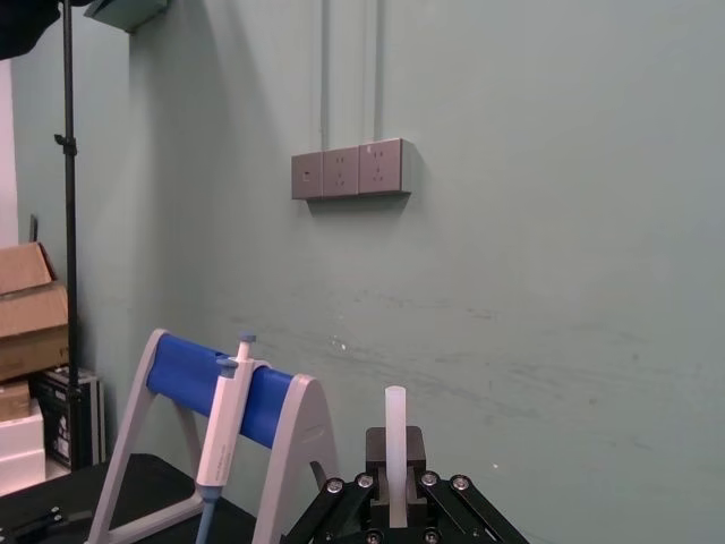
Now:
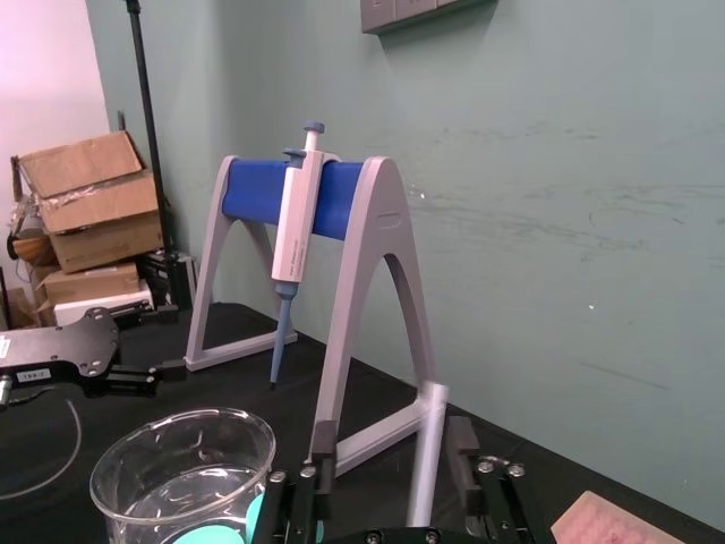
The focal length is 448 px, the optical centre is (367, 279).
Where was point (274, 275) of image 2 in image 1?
[200, 481]
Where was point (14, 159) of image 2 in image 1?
out of view
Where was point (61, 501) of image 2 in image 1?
out of view
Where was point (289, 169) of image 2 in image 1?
[221, 378]
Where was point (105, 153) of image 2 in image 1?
[11, 266]
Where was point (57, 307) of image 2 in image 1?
out of view
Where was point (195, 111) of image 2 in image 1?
[119, 231]
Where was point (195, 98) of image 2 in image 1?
[121, 219]
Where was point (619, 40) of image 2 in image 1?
[504, 244]
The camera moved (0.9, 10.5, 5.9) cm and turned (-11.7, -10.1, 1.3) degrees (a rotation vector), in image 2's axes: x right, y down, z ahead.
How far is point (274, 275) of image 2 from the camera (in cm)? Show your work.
Same point in image 1: (200, 481)
Lens distortion: small
With the camera's turn undone = (200, 481) rotated by (11.7, 10.1, -1.3) degrees = (296, 375)
Shift in y = 375 - 275 = 100 px
Pixels from centre = 375 - 279 = 96 px
Depth = (focal length * move down - pixels from centre * move ahead) / shift = (448 * 10.5 - 96 * 5.9) / 100 = (4704 - 566.4) / 100 = 4137.6 / 100 = 41.4 cm
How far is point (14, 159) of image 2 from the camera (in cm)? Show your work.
Same point in image 1: out of view, so can't triangulate
Depth by eye ~ 153.6 cm
